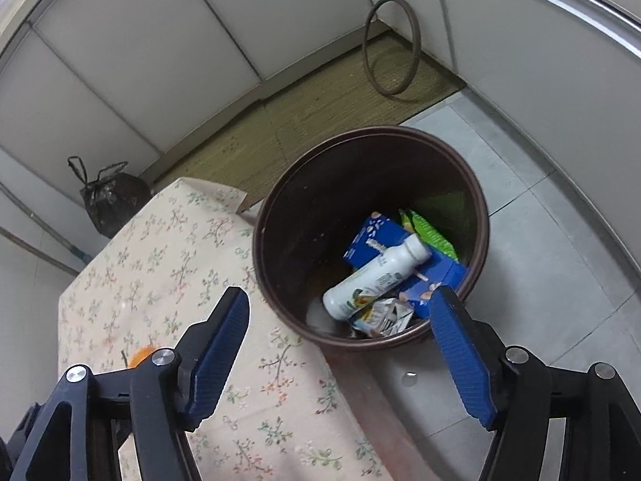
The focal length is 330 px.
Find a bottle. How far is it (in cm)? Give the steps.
Position in the image: (375, 280)
Opposite edges: (366, 263), (386, 292)
Size in the image = √((386 − 366)² + (292 − 263)²) = 35 px
Physical size ≈ 4.8 cm
Distance from the camera = focal length × physical size / size in the image = 330 × 4.8 / 35 = 45.3 cm
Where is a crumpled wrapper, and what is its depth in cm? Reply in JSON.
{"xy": [385, 317], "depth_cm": 41.6}
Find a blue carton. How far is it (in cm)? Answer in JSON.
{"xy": [369, 237], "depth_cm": 50.3}
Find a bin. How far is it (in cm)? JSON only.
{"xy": [338, 196], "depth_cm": 46.6}
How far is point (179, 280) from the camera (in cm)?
42.8
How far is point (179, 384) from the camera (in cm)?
6.8
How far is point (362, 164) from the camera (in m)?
0.434
